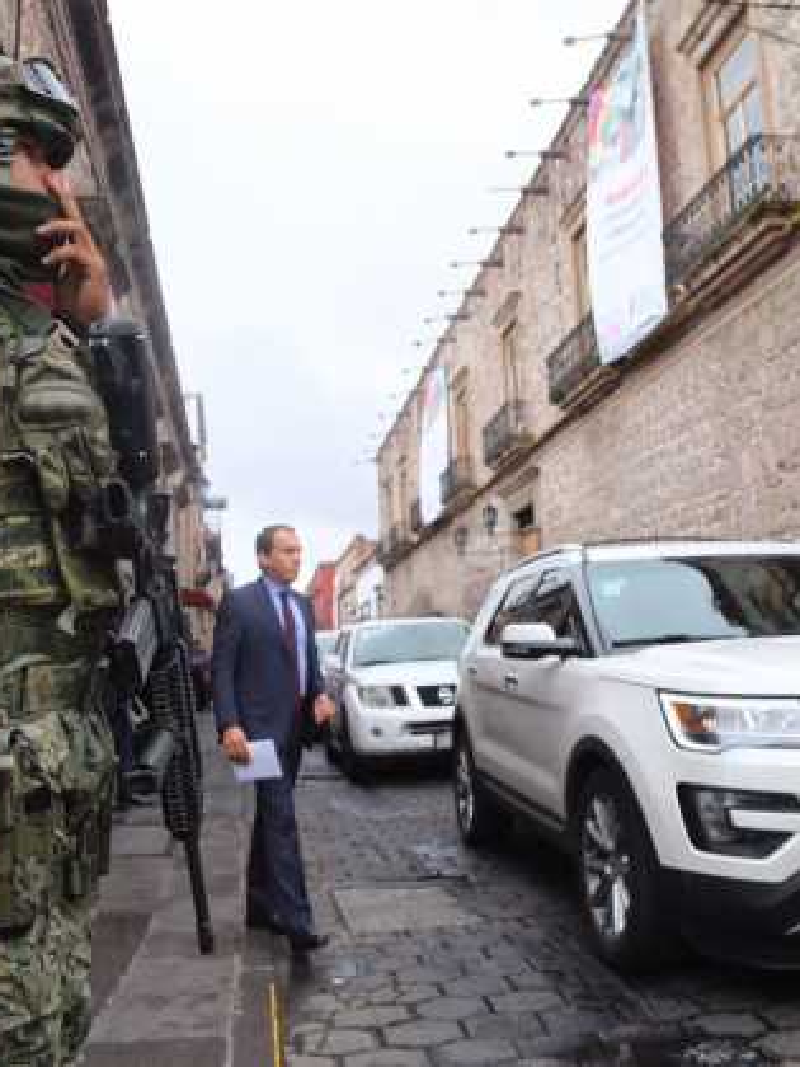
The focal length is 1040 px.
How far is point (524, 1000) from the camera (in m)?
3.785
